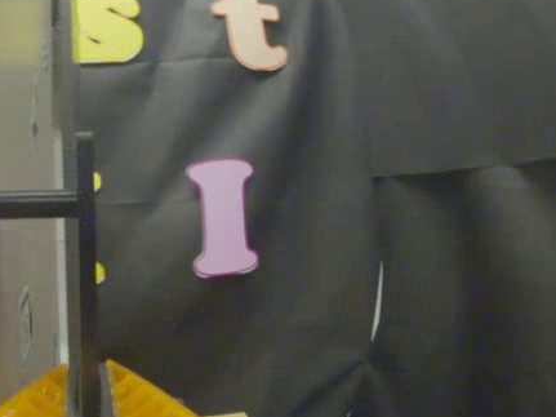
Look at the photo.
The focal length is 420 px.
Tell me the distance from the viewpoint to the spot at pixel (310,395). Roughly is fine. approx. 0.48 m
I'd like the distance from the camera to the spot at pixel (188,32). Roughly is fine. approx. 0.43 m
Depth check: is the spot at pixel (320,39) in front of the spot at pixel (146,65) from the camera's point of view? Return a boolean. false
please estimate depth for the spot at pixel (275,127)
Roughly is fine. approx. 0.46 m
